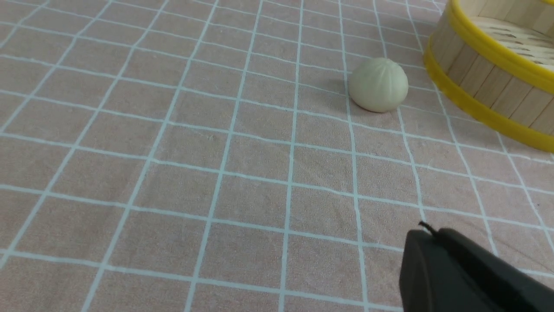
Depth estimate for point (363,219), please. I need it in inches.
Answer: Maybe 10.3 in.
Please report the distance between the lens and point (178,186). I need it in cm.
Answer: 25.3 cm, roughly.
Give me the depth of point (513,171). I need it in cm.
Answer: About 32.8 cm from the camera.
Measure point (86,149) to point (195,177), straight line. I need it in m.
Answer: Roughly 0.074 m in a straight line.
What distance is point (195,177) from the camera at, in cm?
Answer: That's 26.0 cm.
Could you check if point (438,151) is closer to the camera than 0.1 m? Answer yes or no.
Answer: no
